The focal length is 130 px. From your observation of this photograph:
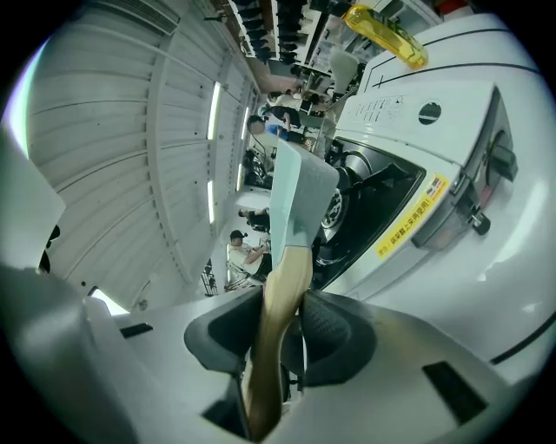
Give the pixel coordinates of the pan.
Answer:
(299, 196)

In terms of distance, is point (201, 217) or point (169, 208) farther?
point (201, 217)

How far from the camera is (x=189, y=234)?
3.252 meters

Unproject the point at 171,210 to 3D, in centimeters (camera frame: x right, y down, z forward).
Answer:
(-231.6, -29.7, 231.2)

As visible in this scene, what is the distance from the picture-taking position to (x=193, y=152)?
251.1cm

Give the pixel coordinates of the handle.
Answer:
(280, 295)

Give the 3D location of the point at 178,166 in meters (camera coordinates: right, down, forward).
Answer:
(-2.113, -1.207, 2.183)

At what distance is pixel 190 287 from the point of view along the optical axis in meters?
3.219

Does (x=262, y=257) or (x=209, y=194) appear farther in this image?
(x=209, y=194)

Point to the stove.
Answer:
(407, 174)

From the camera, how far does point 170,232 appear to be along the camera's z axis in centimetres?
217.8

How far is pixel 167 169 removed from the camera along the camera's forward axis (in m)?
1.894

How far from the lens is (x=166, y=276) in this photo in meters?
2.340

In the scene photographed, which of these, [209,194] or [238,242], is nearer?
[238,242]

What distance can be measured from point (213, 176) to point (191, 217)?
1414mm

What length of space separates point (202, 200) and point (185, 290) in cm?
272.0

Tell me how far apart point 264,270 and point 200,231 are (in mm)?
2872

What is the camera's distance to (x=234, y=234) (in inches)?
85.00

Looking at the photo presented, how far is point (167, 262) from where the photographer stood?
237.3 centimetres

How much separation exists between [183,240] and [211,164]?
7.591ft
